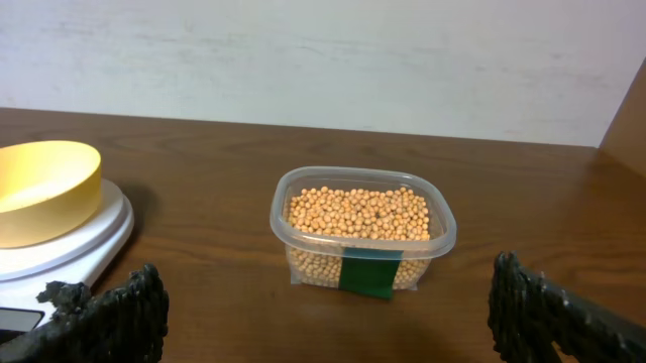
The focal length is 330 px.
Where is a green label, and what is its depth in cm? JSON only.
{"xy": [366, 278], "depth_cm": 28.2}
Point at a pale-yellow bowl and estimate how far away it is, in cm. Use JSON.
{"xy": [50, 169], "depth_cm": 32.9}
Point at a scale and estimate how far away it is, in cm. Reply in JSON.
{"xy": [71, 258], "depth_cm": 27.3}
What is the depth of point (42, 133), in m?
0.54
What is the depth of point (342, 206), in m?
0.32
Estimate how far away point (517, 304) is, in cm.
7.7
